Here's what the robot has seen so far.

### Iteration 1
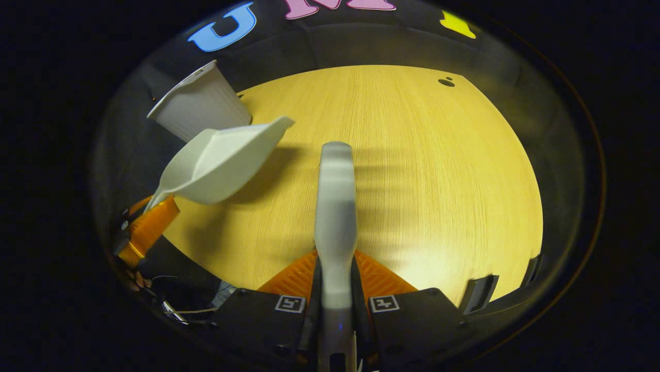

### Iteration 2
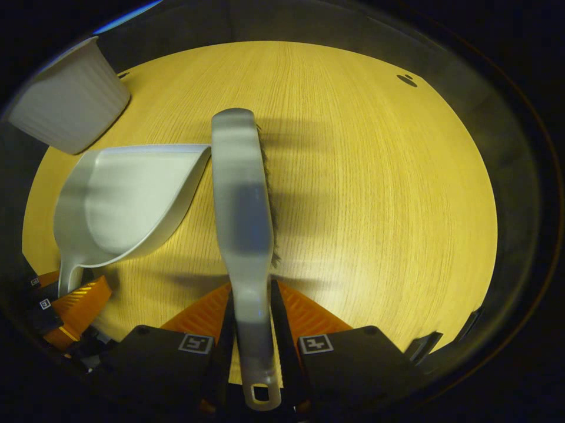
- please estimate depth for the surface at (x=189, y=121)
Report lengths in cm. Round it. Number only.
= 18
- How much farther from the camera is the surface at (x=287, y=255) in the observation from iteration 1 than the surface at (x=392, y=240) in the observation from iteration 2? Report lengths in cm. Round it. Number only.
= 5
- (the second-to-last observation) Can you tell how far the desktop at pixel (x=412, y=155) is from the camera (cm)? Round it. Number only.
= 24
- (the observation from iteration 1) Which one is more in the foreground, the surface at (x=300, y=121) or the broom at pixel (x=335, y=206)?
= broom at pixel (x=335, y=206)
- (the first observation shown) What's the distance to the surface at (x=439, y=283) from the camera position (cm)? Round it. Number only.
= 15
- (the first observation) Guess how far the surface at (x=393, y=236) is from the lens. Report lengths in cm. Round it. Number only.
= 20
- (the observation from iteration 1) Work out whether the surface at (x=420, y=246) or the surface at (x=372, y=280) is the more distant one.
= surface at (x=420, y=246)
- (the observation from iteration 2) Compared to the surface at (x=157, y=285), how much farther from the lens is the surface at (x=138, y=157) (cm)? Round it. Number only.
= 3
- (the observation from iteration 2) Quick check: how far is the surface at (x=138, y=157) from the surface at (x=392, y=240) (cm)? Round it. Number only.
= 30
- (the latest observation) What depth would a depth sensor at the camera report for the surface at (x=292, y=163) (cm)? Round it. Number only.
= 17
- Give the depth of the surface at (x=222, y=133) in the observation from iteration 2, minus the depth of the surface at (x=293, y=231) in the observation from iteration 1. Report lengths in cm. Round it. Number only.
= -11
